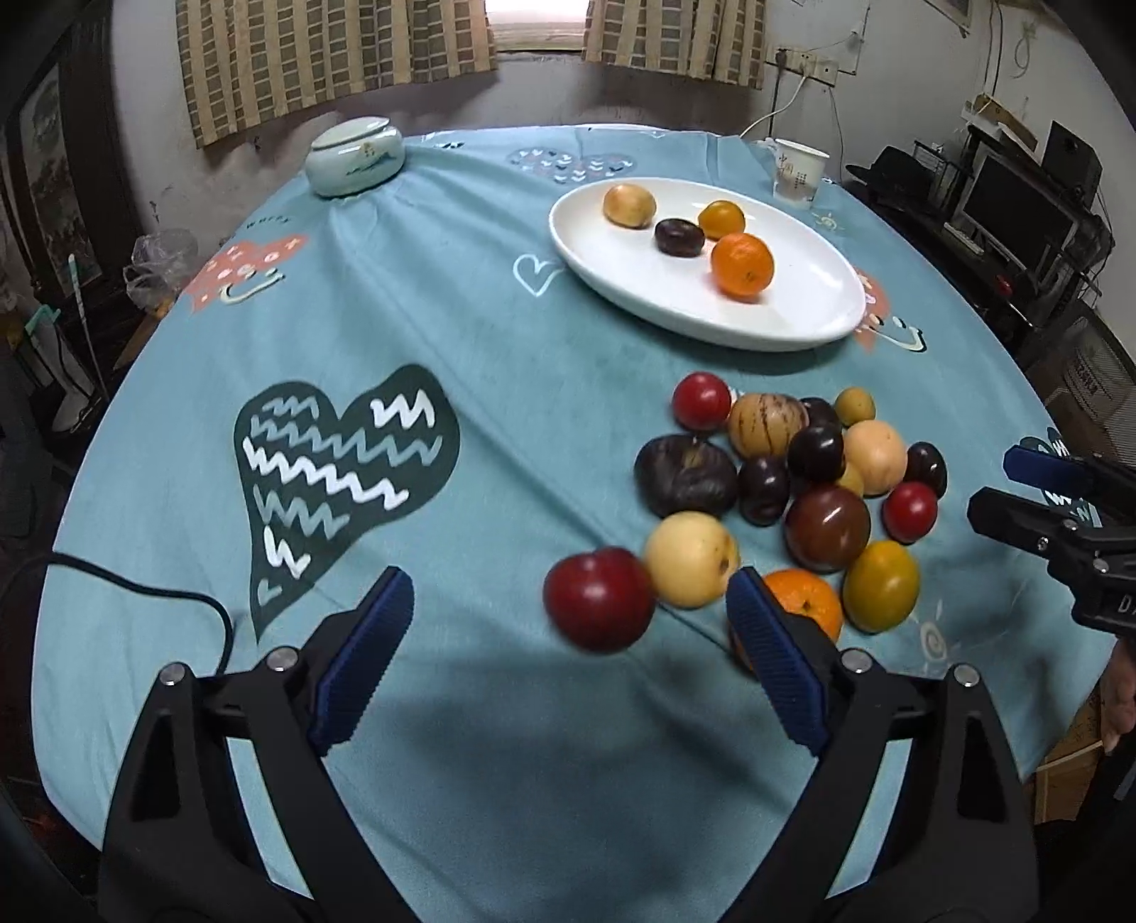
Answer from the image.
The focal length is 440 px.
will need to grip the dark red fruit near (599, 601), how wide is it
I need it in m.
Just about 0.038 meters.
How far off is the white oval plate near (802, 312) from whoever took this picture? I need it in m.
About 0.287 meters.
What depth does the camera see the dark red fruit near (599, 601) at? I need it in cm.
Depth: 13.8 centimeters.
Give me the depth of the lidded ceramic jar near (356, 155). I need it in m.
I'd estimate 0.395 meters.
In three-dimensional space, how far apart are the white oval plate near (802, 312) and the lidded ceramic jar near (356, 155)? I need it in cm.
It's about 51.7 centimeters.
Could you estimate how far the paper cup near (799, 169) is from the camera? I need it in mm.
Its depth is about 395 millimeters.
